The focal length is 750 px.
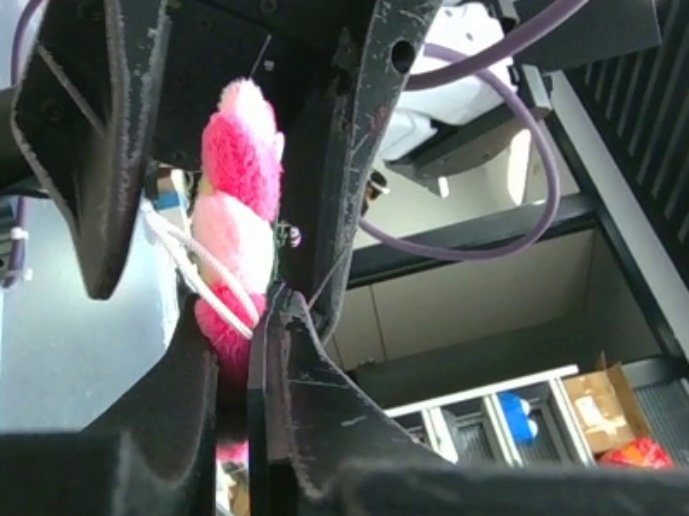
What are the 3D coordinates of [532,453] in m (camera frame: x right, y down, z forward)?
(0.881, 0.926, 3.768)

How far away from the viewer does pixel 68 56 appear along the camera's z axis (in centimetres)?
18.5

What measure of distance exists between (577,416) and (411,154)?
3.464 m

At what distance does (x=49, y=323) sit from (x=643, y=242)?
4.308 m

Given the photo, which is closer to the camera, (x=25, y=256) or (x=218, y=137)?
(x=218, y=137)

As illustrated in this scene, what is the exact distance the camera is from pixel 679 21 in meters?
3.681

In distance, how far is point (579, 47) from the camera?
0.961 m

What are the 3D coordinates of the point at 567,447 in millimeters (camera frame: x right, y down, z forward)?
(1024, 882, 3707)

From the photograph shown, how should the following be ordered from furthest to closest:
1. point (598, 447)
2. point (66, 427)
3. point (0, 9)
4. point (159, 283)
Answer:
point (598, 447), point (159, 283), point (0, 9), point (66, 427)

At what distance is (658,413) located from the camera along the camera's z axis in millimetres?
3976

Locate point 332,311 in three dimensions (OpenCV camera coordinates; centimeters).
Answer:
(-0.4, 1.3, 18.3)

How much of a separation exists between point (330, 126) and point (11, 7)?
53.0 cm

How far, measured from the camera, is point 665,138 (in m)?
4.164

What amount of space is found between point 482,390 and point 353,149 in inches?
147.63

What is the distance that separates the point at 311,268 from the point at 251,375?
0.070 metres

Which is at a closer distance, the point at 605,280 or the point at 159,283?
the point at 159,283

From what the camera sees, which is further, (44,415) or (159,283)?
(159,283)

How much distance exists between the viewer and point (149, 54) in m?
0.158

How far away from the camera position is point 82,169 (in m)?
0.176

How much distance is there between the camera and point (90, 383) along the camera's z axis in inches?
23.38

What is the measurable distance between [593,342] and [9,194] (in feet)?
14.019

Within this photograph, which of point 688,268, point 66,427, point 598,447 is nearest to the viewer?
point 66,427

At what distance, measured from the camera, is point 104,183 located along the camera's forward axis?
0.154 meters
